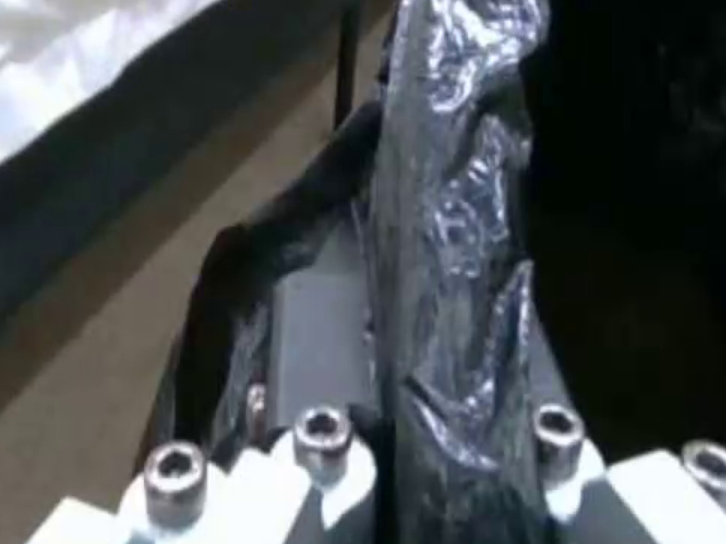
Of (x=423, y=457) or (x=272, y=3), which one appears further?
(x=272, y=3)

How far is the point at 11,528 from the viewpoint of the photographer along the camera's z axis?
23.42 inches

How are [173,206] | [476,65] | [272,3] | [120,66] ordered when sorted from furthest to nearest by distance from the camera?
[173,206] → [272,3] → [120,66] → [476,65]

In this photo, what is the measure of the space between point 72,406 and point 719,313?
604mm

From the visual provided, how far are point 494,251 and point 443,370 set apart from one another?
0.58 inches

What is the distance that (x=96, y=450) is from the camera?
65.5 cm

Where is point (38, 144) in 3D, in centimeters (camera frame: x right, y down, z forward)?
(-19.2, -5.7, 42.2)

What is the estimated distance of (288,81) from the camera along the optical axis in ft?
3.670

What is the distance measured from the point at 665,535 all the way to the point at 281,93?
41.52 inches

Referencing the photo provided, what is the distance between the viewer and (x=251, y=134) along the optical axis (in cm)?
101.4

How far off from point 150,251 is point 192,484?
77.8 cm

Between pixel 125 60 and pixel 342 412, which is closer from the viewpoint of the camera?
pixel 342 412

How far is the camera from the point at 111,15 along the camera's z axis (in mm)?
407

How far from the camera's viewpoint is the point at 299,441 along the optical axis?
9.1 cm

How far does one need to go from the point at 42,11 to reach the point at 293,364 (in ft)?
0.991

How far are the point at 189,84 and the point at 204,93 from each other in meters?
0.034

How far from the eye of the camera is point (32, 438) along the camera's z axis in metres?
0.652

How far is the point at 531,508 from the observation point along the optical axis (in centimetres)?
8.8

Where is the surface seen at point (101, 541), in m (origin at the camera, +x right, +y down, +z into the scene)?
(-0.029, 0.022, 0.079)

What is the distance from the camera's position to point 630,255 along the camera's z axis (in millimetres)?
220

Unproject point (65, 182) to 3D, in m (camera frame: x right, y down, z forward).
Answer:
(-0.191, -0.043, 0.459)

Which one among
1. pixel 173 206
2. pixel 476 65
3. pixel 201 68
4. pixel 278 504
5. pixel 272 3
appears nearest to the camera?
pixel 278 504
